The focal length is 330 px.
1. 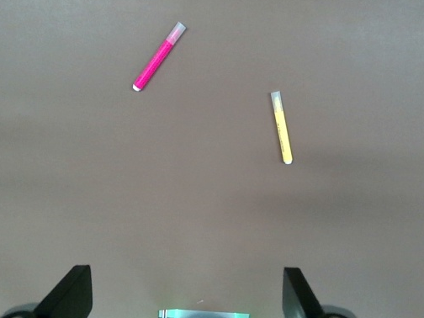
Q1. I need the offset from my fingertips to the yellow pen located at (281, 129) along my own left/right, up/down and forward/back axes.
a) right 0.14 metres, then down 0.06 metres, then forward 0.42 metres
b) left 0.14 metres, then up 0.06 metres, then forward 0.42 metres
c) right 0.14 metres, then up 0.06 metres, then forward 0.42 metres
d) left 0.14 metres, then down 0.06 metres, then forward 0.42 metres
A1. c

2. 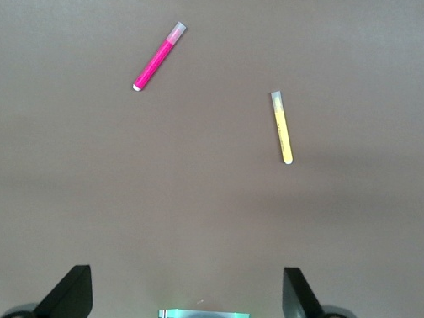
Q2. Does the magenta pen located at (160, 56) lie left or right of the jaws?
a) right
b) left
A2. b

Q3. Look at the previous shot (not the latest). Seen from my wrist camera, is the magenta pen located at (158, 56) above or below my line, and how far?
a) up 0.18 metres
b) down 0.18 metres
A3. a

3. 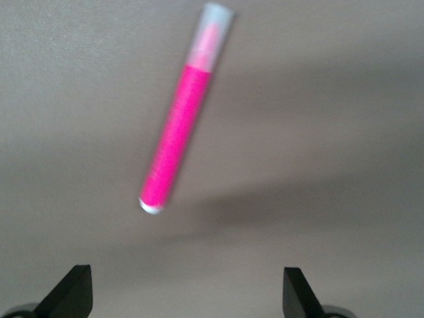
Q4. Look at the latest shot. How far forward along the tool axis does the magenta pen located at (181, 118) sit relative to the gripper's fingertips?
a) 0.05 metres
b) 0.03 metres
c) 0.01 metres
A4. a

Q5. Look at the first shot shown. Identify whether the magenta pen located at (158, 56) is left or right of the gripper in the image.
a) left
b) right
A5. a

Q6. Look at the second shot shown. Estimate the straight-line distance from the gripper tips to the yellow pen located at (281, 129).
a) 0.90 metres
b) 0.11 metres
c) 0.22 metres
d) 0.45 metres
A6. d

